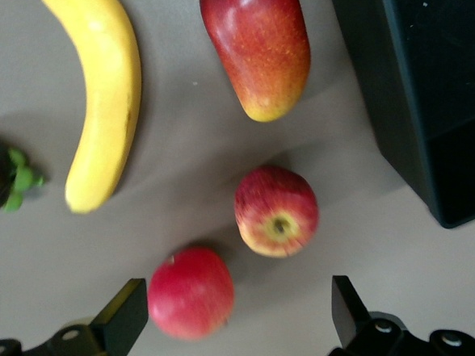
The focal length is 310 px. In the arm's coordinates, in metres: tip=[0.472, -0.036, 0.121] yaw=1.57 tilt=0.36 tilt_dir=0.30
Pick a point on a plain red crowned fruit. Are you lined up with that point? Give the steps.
Plain red crowned fruit: at (191, 292)
Where the gripper would land: (232, 173)
Gap right in the image ~ -0.041 m
Gap up in the image ~ -0.082 m
Image right, in the arm's axes = (cos(yaw), sin(yaw)) = (cos(1.57), sin(1.57)) = (0.001, 1.000)
Image up, in the arm's axes = (-sin(yaw), cos(yaw)) = (-1.000, 0.001)
Move = gap right * image right + gap up * image up = -0.041 * (0.001, 1.000) + (-0.082) * (-1.000, 0.001) = (0.082, -0.041) m
Goal = tip + move = (0.472, -0.036) + (0.082, -0.041) = (0.554, -0.077) m
Length of the move = sqrt(0.082**2 + (-0.041)**2) = 0.092 m
Lined up (within 0.02 m)? 0.092 >= 0.02, so no
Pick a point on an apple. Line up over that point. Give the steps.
Apple: at (276, 211)
Where the gripper would land: (232, 173)
Gap right in the image ~ 0.031 m
Gap up in the image ~ -0.006 m
Image right, in the arm's axes = (cos(yaw), sin(yaw)) = (cos(1.57), sin(1.57)) = (0.001, 1.000)
Image up, in the arm's axes = (-sin(yaw), cos(yaw)) = (-1.000, 0.001)
Move = gap right * image right + gap up * image up = 0.031 * (0.001, 1.000) + (-0.006) * (-1.000, 0.001) = (0.006, 0.031) m
Goal = tip + move = (0.472, -0.036) + (0.006, 0.031) = (0.478, -0.005) m
Length of the move = sqrt(0.006**2 + 0.031**2) = 0.032 m
Lined up already (within 0.02 m)? 0.032 >= 0.02, so no
